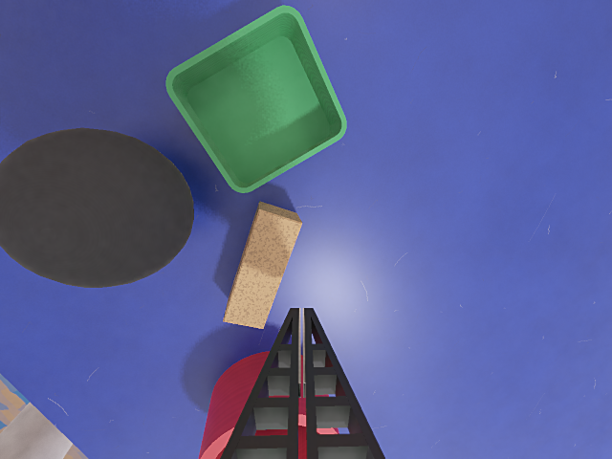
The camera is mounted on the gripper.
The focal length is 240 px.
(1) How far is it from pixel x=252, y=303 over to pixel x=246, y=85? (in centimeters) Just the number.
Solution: 12.1
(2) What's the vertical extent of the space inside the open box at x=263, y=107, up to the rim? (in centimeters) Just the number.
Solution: 2.2
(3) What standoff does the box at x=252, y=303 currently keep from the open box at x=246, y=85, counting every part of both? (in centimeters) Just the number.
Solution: 1.0
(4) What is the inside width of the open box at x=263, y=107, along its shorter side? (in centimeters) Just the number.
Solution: 5.5
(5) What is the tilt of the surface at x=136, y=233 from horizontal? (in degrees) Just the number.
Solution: 37
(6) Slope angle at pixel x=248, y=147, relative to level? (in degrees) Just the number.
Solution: 0
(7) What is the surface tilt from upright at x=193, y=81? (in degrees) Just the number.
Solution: 2
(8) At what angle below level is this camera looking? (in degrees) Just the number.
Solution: 70
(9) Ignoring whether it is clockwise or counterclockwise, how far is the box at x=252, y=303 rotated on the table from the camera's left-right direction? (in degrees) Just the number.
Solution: 70
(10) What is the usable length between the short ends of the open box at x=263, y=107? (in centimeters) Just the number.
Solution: 6.2
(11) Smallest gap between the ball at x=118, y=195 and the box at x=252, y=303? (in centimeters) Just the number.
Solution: 2.9
